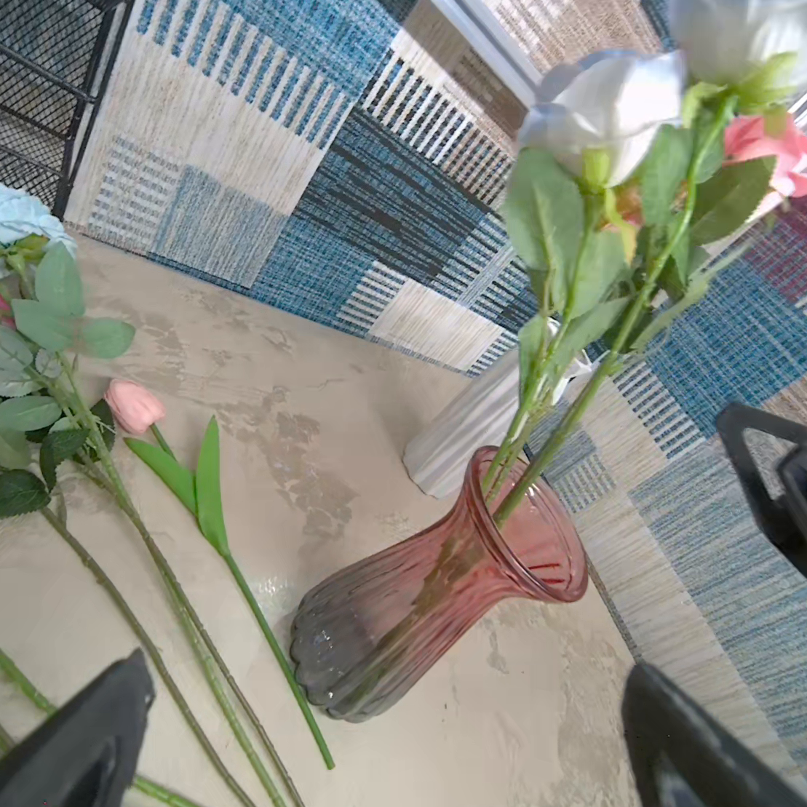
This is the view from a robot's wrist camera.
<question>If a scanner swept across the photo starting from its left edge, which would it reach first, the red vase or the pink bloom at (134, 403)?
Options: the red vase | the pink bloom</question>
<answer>the pink bloom</answer>
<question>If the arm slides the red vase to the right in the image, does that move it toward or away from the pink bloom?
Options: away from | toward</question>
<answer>away from</answer>
